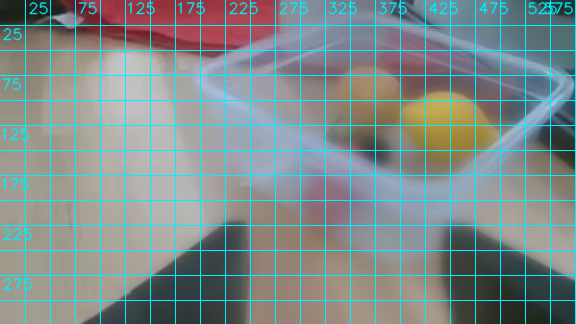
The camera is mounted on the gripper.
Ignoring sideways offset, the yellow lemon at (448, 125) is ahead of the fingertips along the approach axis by 24.5 cm.
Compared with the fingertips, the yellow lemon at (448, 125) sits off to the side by 9.0 cm to the right.
